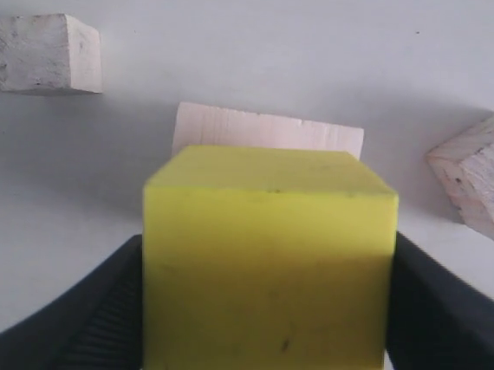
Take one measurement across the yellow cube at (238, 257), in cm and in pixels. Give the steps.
Actual size ≈ 5.5 cm
Endpoints: (143, 257), (392, 257)
Apparent size = 392 - 143 = 249 px
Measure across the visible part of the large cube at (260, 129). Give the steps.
Actual size ≈ 7.9 cm
Endpoints: (174, 128), (363, 132)
Apparent size = sqrt((363 - 174)^2 + (132 - 128)^2) = 189 px
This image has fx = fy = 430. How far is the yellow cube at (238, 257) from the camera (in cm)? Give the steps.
Distance from the camera = focal length * actual size / apparent size = 430 * 5.5 / 249 = 9.5 cm
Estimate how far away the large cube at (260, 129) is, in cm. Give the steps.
Distance from the camera = focal length * actual size / apparent size = 430 * 7.9 / 189 = 18.0 cm
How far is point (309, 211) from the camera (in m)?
0.09
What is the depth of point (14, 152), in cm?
27.1
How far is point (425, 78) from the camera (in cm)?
25.3
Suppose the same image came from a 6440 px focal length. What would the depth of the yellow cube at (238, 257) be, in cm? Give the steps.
Distance from the camera = focal length * actual size / apparent size = 6440 * 5.5 / 249 = 142.2 cm
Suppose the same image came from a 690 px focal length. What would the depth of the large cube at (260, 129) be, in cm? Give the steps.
Distance from the camera = focal length * actual size / apparent size = 690 * 7.9 / 189 = 28.8 cm
